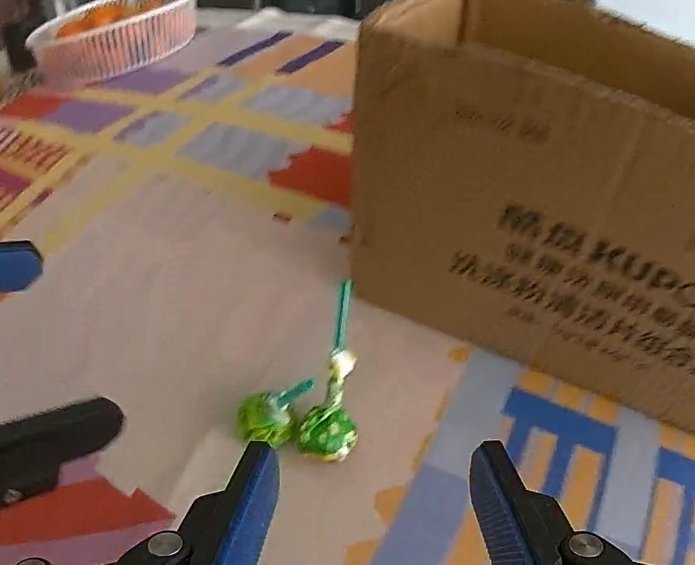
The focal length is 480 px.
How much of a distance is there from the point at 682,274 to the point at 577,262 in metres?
0.043

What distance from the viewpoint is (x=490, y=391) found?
0.225 meters

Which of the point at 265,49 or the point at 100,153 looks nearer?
the point at 100,153

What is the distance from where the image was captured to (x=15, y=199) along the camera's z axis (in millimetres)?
351

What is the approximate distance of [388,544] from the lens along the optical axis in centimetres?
17.5

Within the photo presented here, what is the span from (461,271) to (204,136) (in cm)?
28.5

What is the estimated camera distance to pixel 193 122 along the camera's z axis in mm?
416

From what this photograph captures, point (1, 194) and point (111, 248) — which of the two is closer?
point (111, 248)

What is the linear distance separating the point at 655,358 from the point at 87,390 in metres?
0.281

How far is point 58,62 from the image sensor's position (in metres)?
0.493

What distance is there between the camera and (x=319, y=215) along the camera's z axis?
0.316 m

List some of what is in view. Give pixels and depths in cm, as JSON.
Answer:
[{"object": "open cardboard box", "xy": [602, 224], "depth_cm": 15.6}]

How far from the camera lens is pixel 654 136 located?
0.123 m

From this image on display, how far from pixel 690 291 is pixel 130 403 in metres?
0.258

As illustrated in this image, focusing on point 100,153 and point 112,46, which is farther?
point 112,46

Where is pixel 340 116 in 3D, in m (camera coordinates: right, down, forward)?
(-0.007, -0.150, 0.416)

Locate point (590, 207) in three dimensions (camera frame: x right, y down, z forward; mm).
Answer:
(85, -28, 154)

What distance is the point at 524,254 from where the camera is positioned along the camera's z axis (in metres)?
0.185
